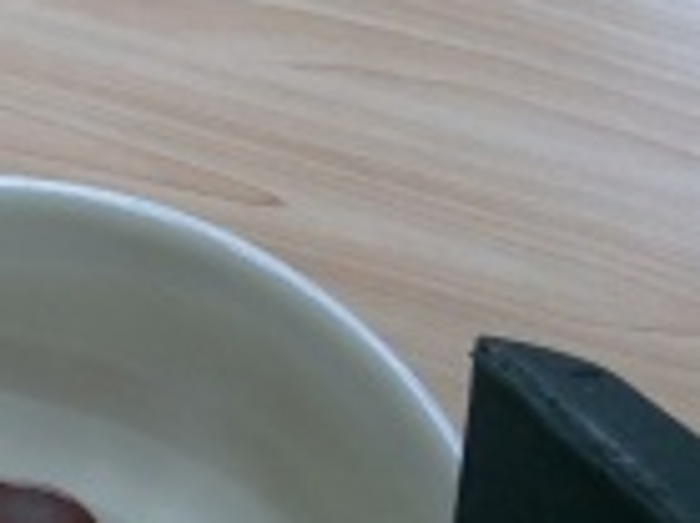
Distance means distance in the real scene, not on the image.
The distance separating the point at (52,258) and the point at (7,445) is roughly 1.4 inches.
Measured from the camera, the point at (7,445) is 6.4 inches away.
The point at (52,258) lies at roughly 5.8 inches from the camera.
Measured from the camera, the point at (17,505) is 6.3 inches away.
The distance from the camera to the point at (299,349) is 5.6 inches.
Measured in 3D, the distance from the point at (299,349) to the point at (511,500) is 2.1 inches.
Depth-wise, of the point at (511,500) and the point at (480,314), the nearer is the point at (511,500).
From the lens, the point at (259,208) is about 9.6 inches away.
